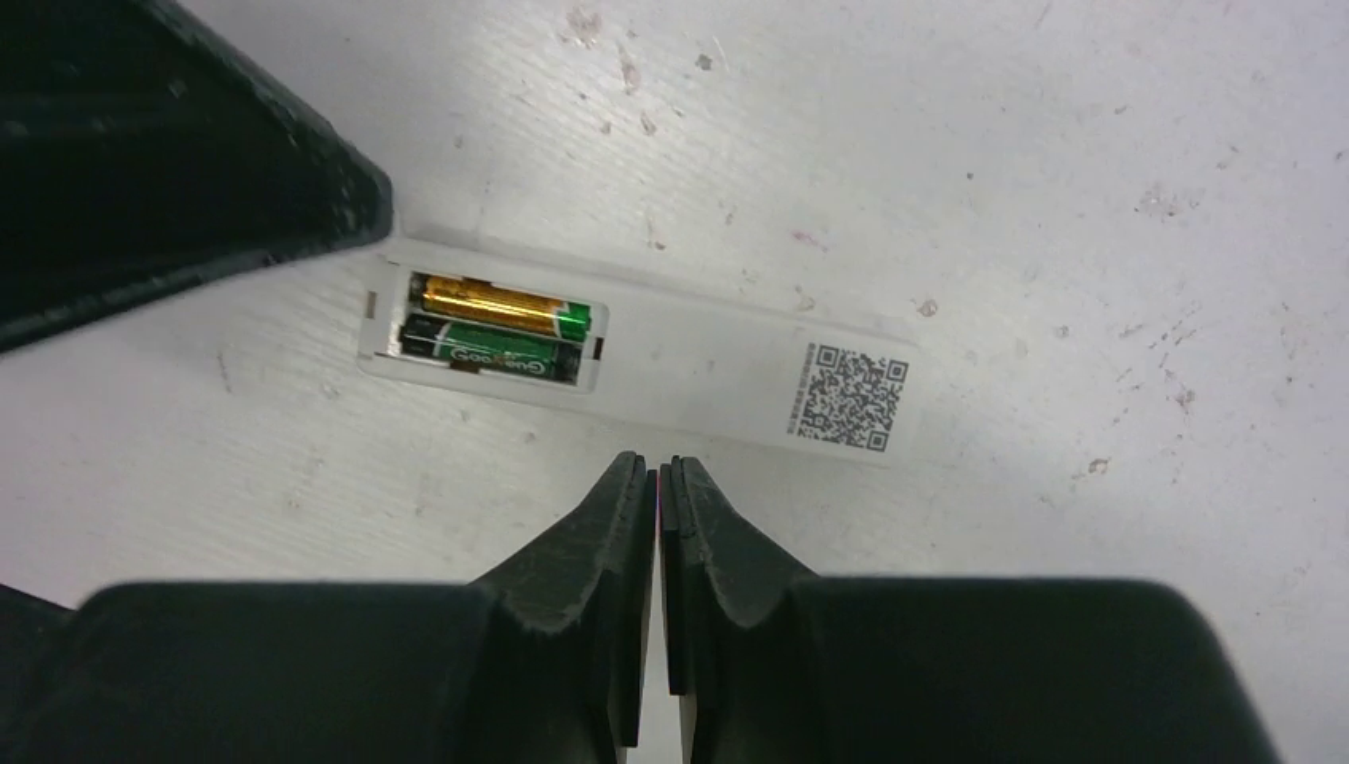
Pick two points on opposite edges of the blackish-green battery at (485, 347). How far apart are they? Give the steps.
True size ~ 4.6 cm
Edge pixels: (400, 332), (578, 364)
Size in the image = sqrt((578 - 400)**2 + (364 - 332)**2) = 181 px
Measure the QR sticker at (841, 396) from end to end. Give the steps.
True size ~ 2.7 cm
Edge pixels: (799, 388), (896, 408)
Size in the image = sqrt((896 - 799)**2 + (408 - 388)**2) = 99 px
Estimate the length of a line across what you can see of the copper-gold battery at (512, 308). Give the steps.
True size ~ 4.3 cm
Edge pixels: (420, 289), (589, 324)
Size in the image = sqrt((589 - 420)**2 + (324 - 289)**2) = 173 px
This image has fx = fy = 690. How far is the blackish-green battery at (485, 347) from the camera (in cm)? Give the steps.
Distance = focal length * true size / size in the image = 690 * 4.6 / 181 = 17.5 cm
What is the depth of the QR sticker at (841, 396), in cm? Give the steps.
Distance = focal length * true size / size in the image = 690 * 2.7 / 99 = 18.8 cm
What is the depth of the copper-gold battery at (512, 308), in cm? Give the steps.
Distance = focal length * true size / size in the image = 690 * 4.3 / 173 = 17.2 cm
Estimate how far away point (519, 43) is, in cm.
18.1
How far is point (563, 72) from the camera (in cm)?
18.3
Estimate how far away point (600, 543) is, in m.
0.093
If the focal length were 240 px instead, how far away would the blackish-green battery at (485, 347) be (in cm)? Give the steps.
Distance = focal length * true size / size in the image = 240 * 4.6 / 181 = 6.1 cm
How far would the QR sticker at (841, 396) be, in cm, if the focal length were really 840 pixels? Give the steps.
Distance = focal length * true size / size in the image = 840 * 2.7 / 99 = 22.9 cm
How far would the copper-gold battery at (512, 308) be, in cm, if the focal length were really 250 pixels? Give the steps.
Distance = focal length * true size / size in the image = 250 * 4.3 / 173 = 6.2 cm
